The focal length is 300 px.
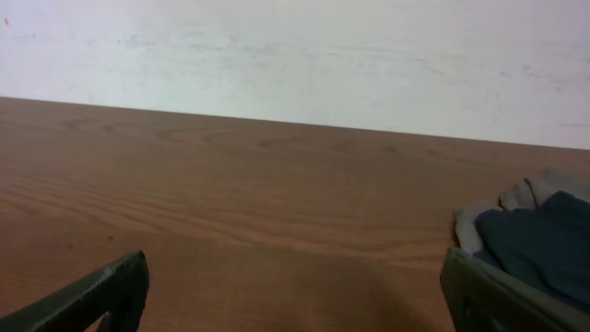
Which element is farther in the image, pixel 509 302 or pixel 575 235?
pixel 575 235

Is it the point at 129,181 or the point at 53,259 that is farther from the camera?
the point at 129,181

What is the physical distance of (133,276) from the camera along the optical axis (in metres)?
0.088

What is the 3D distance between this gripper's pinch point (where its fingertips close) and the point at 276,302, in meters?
0.196

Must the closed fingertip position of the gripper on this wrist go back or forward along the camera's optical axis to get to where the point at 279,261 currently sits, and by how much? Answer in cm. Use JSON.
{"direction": "forward", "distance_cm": 21.4}

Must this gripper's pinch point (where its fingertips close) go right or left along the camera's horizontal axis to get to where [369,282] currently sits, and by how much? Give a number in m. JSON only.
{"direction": "right", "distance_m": 0.075}

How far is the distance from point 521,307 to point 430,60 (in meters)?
0.542

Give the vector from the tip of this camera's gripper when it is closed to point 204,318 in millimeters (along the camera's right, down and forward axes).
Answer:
(-75, 96, 159)

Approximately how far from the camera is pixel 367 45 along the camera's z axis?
1.729 feet

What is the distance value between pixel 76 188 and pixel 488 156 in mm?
647

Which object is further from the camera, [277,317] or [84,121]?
[84,121]

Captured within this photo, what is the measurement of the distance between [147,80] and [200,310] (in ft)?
1.712

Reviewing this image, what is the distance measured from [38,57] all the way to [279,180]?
2.019 feet

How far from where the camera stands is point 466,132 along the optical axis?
22.53 inches

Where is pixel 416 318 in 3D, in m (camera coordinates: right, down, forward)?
(0.108, 0.135, 0.260)

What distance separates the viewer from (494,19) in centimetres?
48.0

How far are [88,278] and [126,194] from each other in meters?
0.366

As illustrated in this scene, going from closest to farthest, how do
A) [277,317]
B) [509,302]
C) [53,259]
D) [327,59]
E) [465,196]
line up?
1. [509,302]
2. [277,317]
3. [53,259]
4. [465,196]
5. [327,59]

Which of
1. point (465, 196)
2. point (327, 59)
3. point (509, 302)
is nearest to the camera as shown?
point (509, 302)

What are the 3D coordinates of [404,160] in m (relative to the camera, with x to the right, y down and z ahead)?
(0.185, -0.006, 0.495)

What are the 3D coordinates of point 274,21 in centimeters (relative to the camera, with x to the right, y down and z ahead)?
(-3.2, -25.5, 53.1)

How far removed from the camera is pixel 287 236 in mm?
340

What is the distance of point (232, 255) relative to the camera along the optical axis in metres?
0.313

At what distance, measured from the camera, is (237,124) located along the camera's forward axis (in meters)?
0.599

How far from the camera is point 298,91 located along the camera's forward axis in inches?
23.03

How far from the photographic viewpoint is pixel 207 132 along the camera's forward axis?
56.6 centimetres

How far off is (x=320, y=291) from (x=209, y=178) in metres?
0.236
